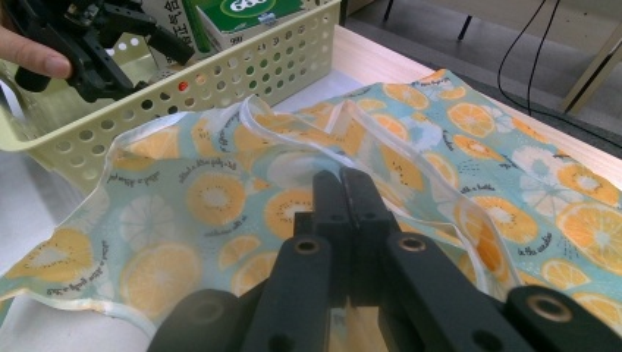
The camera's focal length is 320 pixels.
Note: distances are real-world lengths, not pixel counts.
Pixel (562, 245) and pixel (77, 272) are 33.0 cm apart.
The front-to-back separation from pixel (166, 85) back to pixel (344, 62) is 16.2 cm.
A string stretched from pixel (543, 233) to pixel (344, 62) would measure 27.5 cm.
